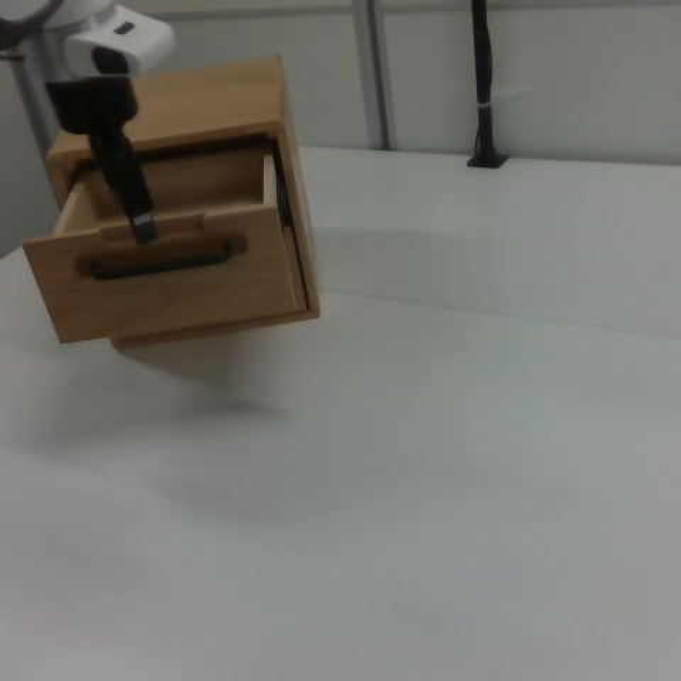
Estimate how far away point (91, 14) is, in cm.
72.8
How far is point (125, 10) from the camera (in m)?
0.762
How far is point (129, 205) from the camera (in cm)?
79.8
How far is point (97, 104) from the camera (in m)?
0.770
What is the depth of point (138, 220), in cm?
82.9
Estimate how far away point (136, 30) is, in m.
0.740
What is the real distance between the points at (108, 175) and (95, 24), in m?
0.141
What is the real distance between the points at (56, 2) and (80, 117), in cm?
11.4
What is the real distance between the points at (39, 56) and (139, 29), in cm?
8.8
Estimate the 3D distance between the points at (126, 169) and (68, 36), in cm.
12.1
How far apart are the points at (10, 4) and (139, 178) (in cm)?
18.9
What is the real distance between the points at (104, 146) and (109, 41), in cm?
10.5
